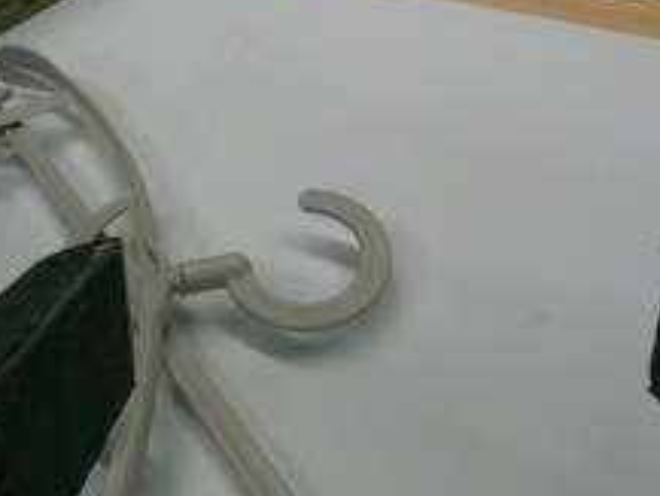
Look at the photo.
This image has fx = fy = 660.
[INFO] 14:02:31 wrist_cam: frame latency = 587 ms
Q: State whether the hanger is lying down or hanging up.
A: Lying down
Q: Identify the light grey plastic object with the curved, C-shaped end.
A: It is a plastic clothes hanger.
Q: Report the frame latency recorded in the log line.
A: The frame latency recorded is 587 ms.
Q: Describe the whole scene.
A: A light grey plastic hanger with a curved end rests on a plain white surface. A dark green piece covers part of it at the lower left, and a strip of light wood-coloured surface shows at the top right. Another dark shape just enters the view at the right edge.
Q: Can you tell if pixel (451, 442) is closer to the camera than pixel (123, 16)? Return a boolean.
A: true
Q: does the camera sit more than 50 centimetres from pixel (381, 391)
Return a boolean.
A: false
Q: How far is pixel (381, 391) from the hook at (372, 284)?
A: about 4.2 centimetres
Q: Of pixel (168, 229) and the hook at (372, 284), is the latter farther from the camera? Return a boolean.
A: false
